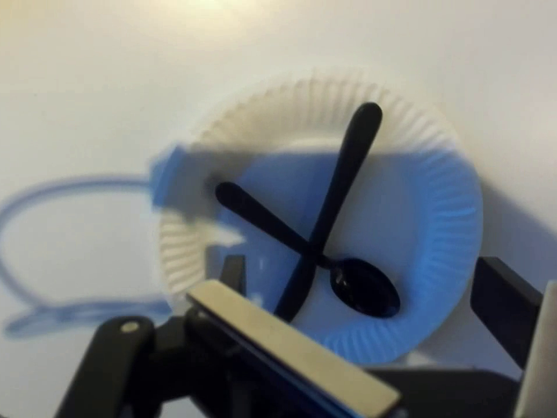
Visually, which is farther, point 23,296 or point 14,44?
point 23,296

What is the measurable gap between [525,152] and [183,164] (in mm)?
226

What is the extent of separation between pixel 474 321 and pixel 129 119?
0.292 meters

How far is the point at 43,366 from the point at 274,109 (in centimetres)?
26.1

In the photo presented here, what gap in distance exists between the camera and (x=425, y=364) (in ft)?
1.123

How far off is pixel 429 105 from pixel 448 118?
0.018 m

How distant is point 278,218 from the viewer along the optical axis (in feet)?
0.895

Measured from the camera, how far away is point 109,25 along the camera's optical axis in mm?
247

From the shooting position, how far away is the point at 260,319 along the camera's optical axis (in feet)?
0.335

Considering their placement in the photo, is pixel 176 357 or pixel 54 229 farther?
pixel 54 229

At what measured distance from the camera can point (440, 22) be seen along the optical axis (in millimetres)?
253

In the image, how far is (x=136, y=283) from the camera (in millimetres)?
303

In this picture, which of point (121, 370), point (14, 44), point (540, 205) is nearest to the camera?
point (121, 370)

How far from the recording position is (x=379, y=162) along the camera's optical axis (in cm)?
27.6

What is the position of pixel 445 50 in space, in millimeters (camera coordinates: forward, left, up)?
(259, -102, 96)

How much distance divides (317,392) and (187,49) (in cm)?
22.6

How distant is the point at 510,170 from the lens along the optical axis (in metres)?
0.289

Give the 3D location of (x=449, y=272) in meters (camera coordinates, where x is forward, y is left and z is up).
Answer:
(0.290, -0.117, -0.043)

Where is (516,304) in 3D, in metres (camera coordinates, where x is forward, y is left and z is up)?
(0.134, -0.075, -0.030)

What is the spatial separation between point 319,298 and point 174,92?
16.7cm

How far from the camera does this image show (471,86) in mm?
268

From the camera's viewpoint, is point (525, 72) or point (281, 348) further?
point (525, 72)

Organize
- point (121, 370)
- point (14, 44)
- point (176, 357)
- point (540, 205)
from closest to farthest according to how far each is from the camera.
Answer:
point (121, 370), point (176, 357), point (14, 44), point (540, 205)
